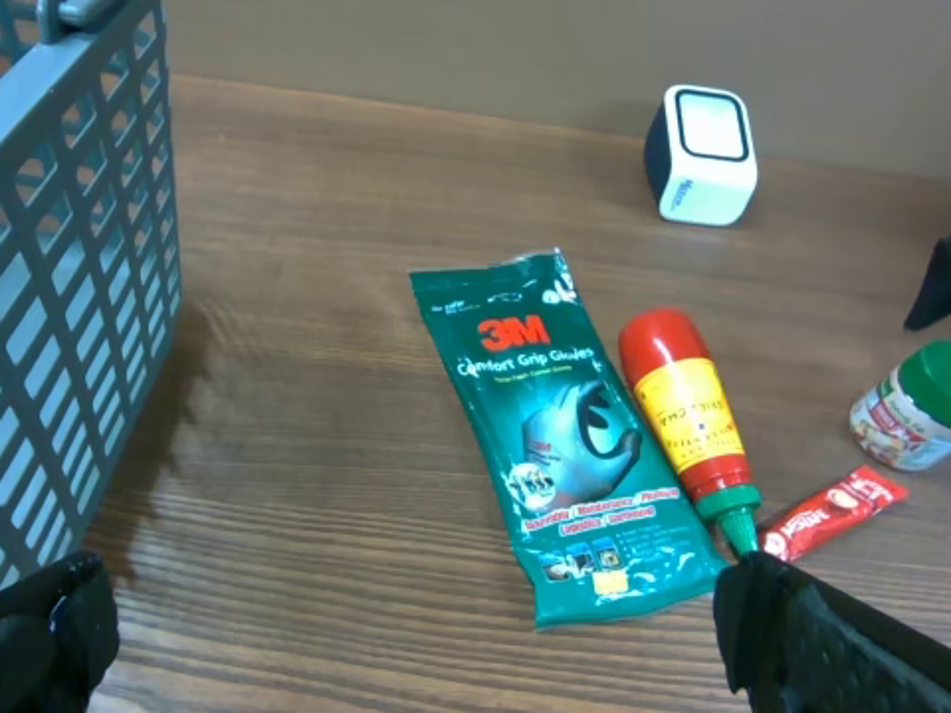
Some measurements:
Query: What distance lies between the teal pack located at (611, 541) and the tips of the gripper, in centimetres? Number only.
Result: 33.0
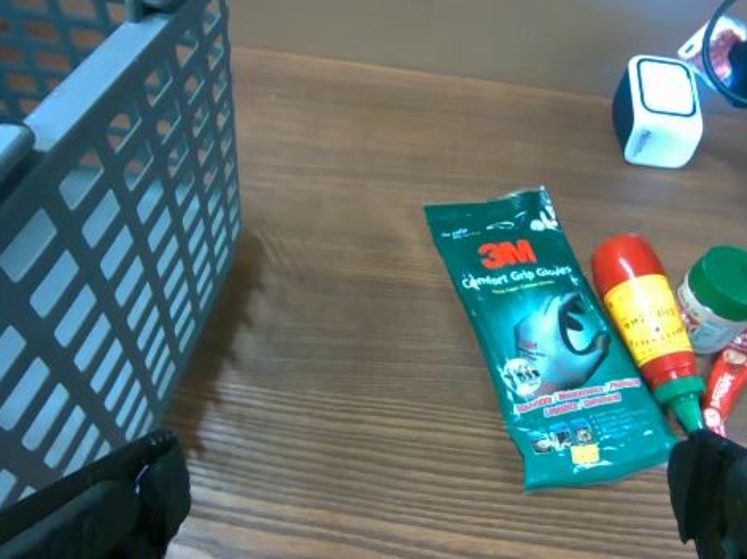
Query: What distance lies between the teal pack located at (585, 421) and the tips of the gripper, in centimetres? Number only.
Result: 32.9
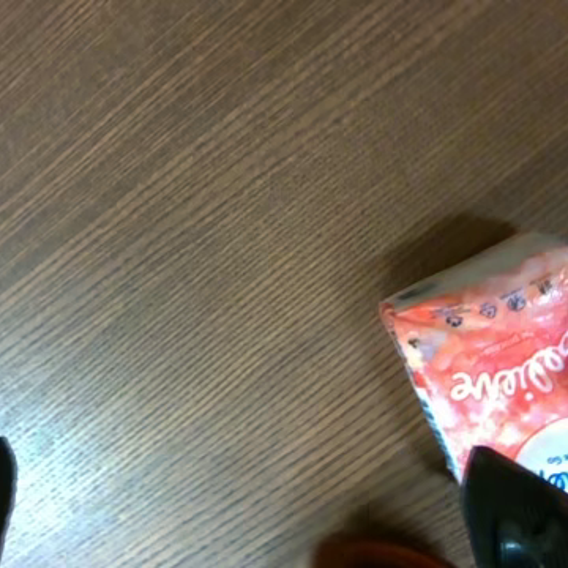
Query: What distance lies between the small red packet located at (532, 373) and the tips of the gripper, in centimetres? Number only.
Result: 9.5
